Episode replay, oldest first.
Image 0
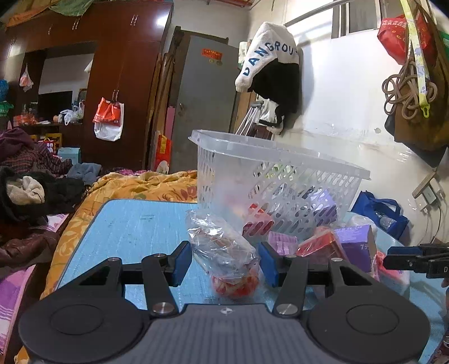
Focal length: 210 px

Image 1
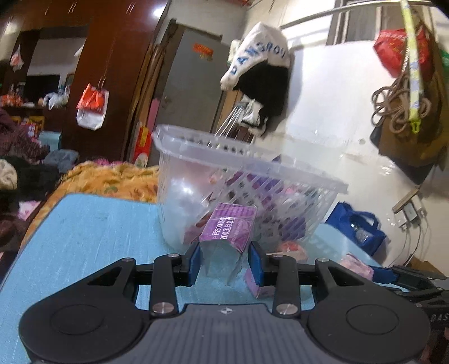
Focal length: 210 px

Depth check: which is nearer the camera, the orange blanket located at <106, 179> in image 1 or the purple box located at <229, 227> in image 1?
purple box
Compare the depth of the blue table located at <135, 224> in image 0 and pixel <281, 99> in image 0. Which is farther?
pixel <281, 99> in image 0
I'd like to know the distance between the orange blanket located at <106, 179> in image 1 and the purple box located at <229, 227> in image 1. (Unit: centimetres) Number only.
100.2
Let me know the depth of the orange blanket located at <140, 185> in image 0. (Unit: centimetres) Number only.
106.8
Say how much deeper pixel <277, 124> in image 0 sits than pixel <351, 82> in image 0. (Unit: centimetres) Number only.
54.4
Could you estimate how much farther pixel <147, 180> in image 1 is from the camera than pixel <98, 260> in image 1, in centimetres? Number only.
80.7
